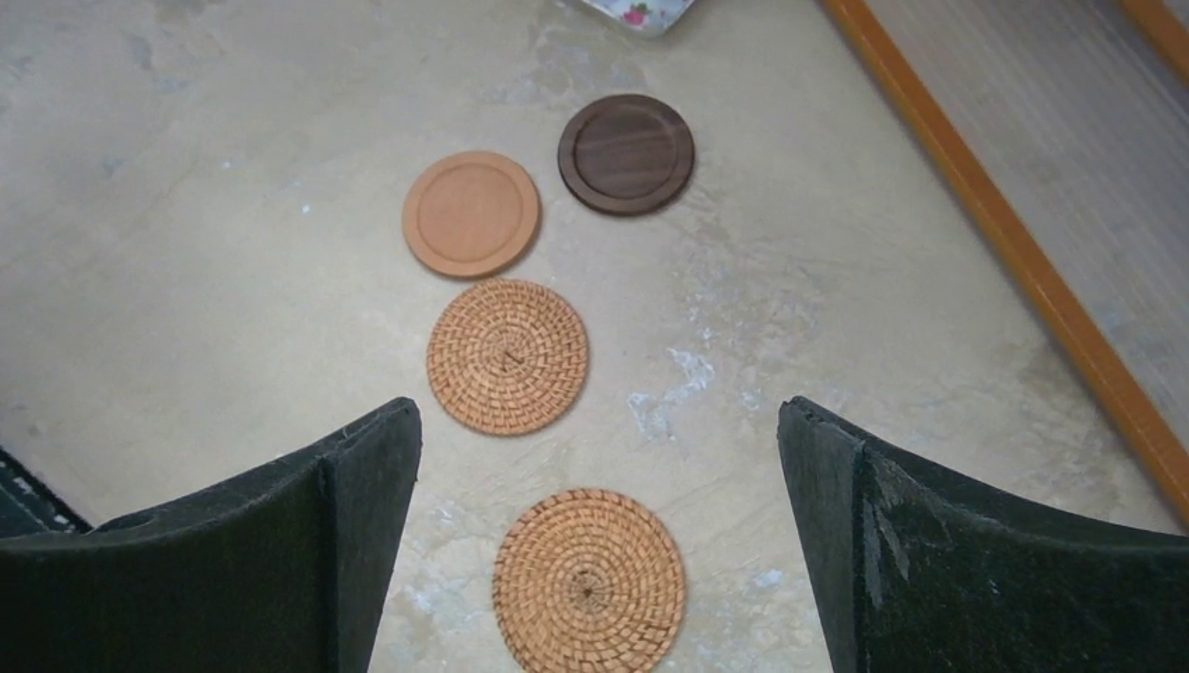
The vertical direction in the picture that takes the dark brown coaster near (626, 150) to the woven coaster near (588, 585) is down.
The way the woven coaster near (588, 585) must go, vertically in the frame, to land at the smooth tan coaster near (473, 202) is up.
